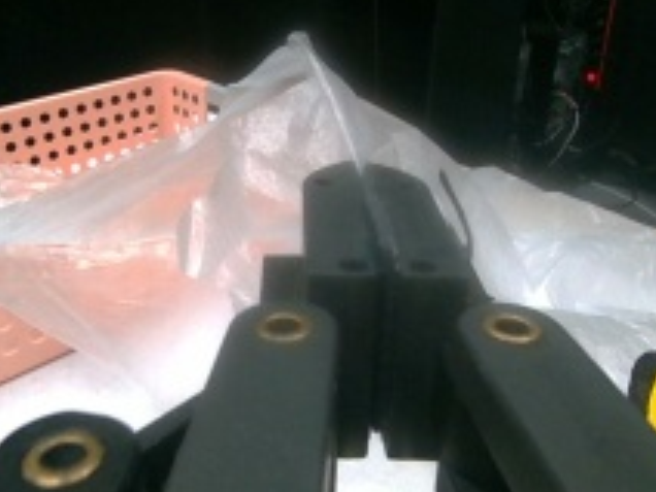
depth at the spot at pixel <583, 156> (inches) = 77.1
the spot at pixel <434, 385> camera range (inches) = 3.4
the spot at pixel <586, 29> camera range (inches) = 75.0
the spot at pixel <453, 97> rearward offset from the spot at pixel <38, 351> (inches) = 48.5
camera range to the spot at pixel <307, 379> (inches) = 2.6
